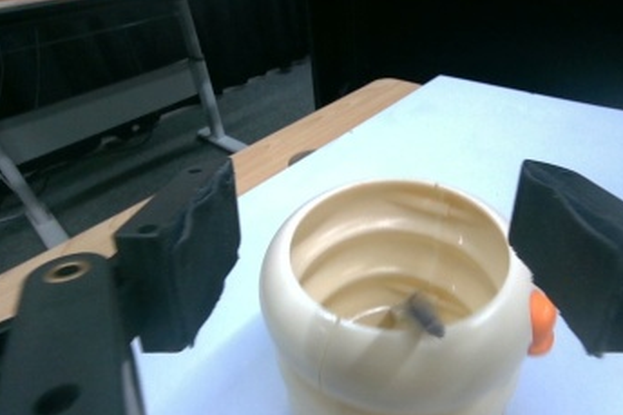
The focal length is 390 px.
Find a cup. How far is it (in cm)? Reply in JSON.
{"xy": [390, 241], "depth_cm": 19.0}
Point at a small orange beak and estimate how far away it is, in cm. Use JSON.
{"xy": [540, 310], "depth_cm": 12.5}
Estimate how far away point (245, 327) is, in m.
0.24
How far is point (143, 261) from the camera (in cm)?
7.2
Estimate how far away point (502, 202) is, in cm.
32.0
